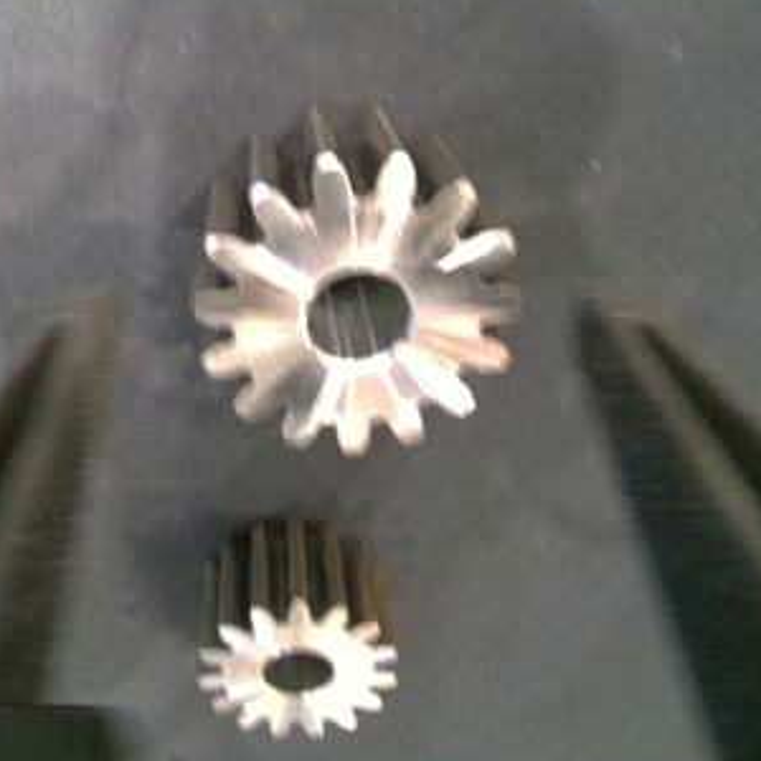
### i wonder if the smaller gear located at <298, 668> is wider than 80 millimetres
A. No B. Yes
A. No

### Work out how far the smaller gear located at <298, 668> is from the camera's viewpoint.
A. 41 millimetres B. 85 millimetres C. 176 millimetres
C. 176 millimetres

